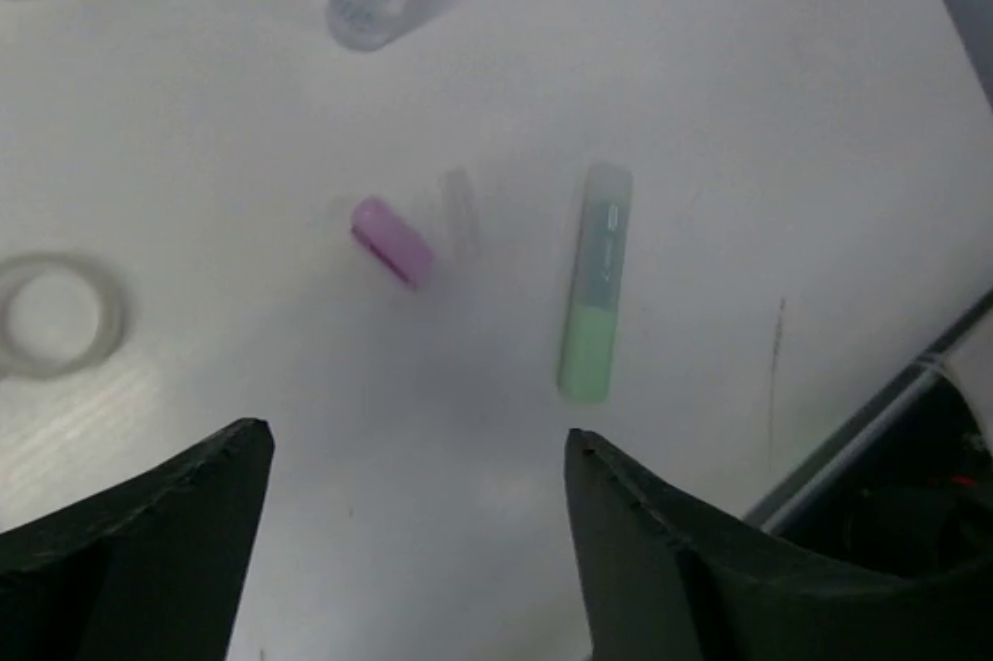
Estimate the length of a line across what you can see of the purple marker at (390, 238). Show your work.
Physical size ≈ 4.2 cm
Edge pixels: (356, 207), (427, 273)
Size in the image = √((427 − 356)² + (273 − 207)²) = 97 px
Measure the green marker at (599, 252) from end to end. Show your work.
Physical size ≈ 12.1 cm
Edge pixels: (581, 402), (611, 164)
Size in the image = √((611 − 581)² + (402 − 164)²) = 240 px
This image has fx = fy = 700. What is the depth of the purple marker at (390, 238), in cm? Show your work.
Distance = focal length × physical size ÷ size in the image = 700 × 4.2 ÷ 97 = 30.3 cm
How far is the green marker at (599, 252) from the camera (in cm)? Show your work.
Distance = focal length × physical size ÷ size in the image = 700 × 12.1 ÷ 240 = 35.3 cm
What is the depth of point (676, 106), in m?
0.369
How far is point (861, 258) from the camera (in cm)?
40.9
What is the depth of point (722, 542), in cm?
8.5
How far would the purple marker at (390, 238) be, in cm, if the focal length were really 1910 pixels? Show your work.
Distance = focal length × physical size ÷ size in the image = 1910 × 4.2 ÷ 97 = 82.7 cm
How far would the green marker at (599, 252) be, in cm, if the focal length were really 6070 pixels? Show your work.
Distance = focal length × physical size ÷ size in the image = 6070 × 12.1 ÷ 240 = 306.0 cm
